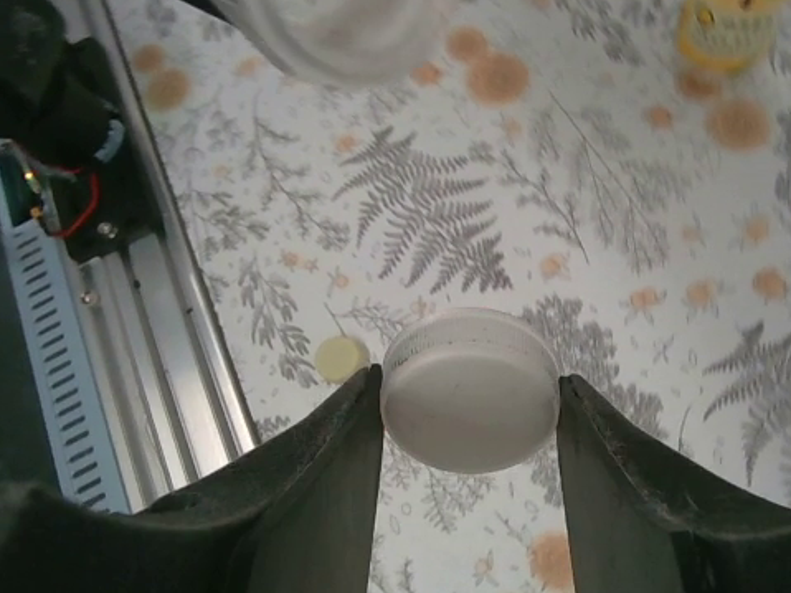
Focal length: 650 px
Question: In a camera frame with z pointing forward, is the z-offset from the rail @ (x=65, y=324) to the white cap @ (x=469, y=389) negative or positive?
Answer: negative

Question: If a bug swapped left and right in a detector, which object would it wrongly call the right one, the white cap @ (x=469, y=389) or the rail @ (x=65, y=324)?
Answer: the rail

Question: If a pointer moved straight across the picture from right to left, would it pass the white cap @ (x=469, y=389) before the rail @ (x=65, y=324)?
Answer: yes

